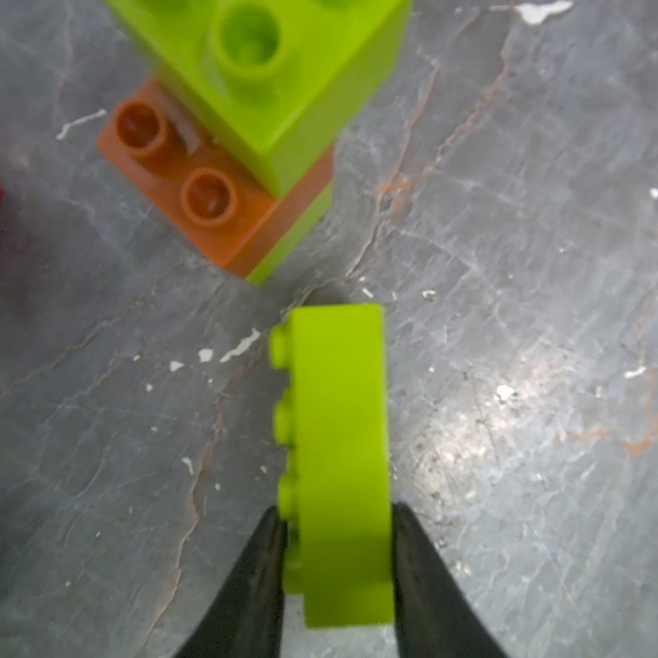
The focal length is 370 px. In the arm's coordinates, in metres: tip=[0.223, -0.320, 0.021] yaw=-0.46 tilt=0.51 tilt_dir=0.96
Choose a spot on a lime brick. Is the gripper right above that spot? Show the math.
Lime brick: pixel (336, 444)
Spot straight below the gripper: (335, 540)
Offset right in the image ~ -0.002 m
Offset up in the image ~ 0.027 m
Image right, in the arm's axes = (cos(yaw), sin(yaw)) = (cos(-0.46), sin(-0.46)) = (0.896, -0.444)
Image up, in the arm's axes = (-sin(yaw), cos(yaw)) = (0.444, 0.896)
Move = offset right * image right + offset up * image up = -0.002 * (0.896, -0.444) + 0.027 * (0.444, 0.896) = (0.010, 0.025) m
New position = tip + move = (0.223, -0.320) + (0.010, 0.025) = (0.233, -0.295) m
Length of the move = sqrt(0.010**2 + 0.025**2) = 0.027 m
Lined up (within 0.02 m)? 0.027 >= 0.02, so no
